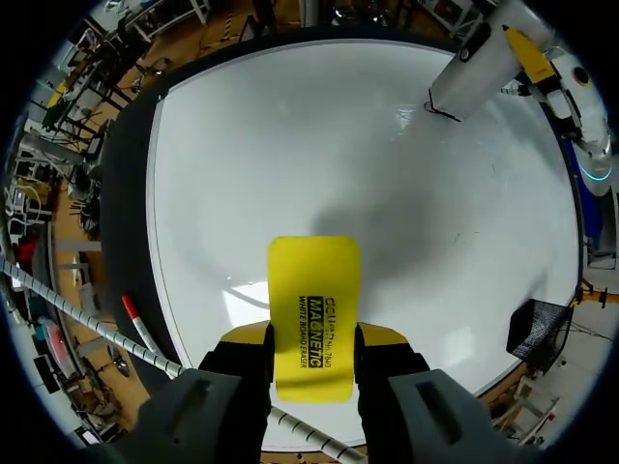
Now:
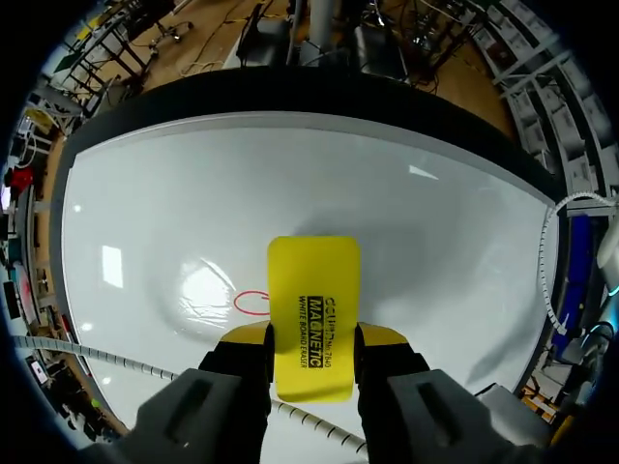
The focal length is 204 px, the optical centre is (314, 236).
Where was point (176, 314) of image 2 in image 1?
[390, 123]
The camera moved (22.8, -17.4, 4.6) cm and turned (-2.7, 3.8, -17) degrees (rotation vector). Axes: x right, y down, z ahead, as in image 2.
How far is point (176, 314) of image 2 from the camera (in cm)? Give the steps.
Same point in image 1: (390, 123)
Lens distortion: too large to triangulate
Depth ≈ 14.2 cm
